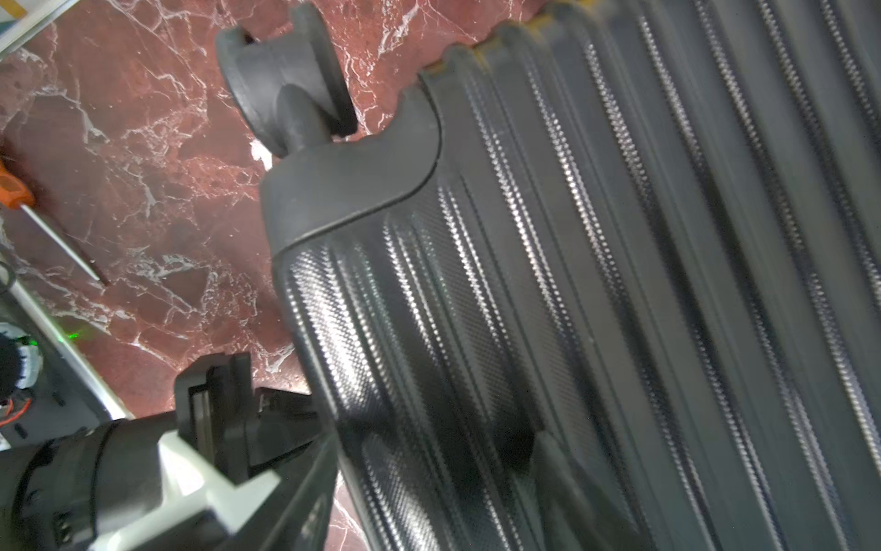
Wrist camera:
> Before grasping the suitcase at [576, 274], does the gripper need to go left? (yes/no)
no
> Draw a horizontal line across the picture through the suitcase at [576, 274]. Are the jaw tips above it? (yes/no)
No.
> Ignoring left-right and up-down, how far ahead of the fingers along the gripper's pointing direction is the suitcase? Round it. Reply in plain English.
0.02m from the fingertips.
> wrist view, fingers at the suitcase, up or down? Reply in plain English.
Up, in the camera frame.
